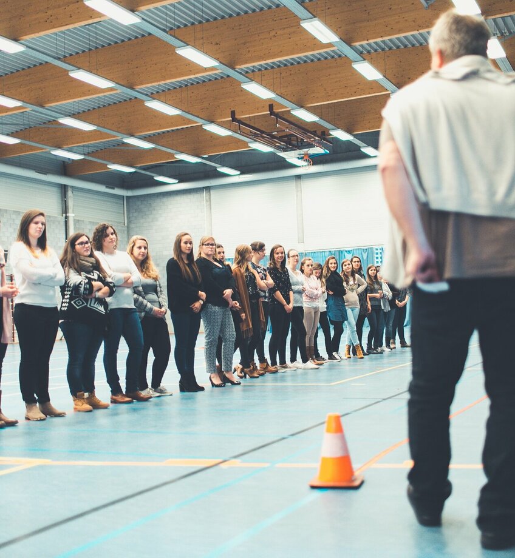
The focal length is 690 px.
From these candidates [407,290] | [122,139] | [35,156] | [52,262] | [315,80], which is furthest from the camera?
[35,156]

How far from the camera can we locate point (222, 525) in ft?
7.86

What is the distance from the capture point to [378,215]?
70.7ft

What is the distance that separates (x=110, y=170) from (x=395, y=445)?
21239mm

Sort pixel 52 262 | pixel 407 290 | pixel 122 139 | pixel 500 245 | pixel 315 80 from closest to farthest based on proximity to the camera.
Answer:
pixel 500 245
pixel 52 262
pixel 407 290
pixel 315 80
pixel 122 139

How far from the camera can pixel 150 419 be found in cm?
496

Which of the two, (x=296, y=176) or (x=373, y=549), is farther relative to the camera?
(x=296, y=176)

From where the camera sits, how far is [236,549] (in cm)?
215

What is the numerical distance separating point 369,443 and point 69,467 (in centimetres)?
157

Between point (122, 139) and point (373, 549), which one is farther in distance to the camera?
point (122, 139)

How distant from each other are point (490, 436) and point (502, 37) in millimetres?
13809

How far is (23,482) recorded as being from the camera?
316 cm

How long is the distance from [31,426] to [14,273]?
3.51 feet

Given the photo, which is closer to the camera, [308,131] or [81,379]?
[81,379]

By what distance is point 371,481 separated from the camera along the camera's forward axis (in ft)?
9.57

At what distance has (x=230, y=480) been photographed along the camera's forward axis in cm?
304

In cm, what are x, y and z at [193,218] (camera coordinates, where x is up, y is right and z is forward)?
(213, -226, 2438)

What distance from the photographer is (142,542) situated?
7.36 feet

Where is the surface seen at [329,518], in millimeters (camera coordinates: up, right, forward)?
(-840, 252, 2420)

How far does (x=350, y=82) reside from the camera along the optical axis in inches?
580

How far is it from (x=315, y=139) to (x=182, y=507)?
1688 centimetres

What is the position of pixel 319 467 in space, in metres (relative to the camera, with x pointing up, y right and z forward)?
(-0.83, 0.27, 3.03)

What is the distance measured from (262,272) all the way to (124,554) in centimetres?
603
